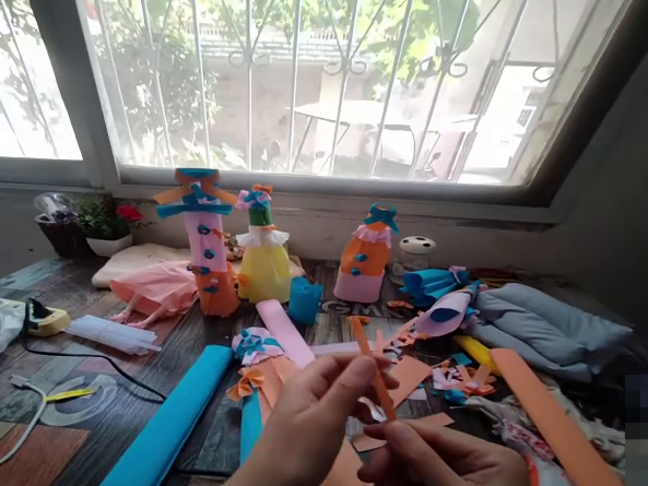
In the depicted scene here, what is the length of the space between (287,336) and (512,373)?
30.0cm

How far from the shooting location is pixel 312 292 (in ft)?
1.712

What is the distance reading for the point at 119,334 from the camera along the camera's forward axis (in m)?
0.427

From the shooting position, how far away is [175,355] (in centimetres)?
43.0

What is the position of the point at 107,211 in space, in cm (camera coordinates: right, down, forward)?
(-48.7, -9.1, 75.1)

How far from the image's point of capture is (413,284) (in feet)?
2.087

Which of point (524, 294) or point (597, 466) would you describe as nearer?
point (597, 466)

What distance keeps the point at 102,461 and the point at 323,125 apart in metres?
3.393

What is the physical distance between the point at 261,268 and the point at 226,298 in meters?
0.090

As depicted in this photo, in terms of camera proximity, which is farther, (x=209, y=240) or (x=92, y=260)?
(x=92, y=260)

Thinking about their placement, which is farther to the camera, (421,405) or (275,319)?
(275,319)

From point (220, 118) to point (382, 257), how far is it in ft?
13.628

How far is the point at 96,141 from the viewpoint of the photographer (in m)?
0.706

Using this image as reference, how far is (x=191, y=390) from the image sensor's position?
0.353 m

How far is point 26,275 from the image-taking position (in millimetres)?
628

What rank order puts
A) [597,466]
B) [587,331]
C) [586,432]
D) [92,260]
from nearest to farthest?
1. [597,466]
2. [586,432]
3. [587,331]
4. [92,260]

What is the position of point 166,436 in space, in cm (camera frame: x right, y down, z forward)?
(-15.9, 25.9, 29.1)

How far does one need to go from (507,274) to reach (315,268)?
43.3cm

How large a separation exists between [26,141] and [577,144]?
3.544m

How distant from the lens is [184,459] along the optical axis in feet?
0.909

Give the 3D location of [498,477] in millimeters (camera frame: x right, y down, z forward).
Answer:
(90, 159, 158)

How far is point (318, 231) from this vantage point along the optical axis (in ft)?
2.784

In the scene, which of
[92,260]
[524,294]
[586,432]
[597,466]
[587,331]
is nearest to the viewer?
[597,466]
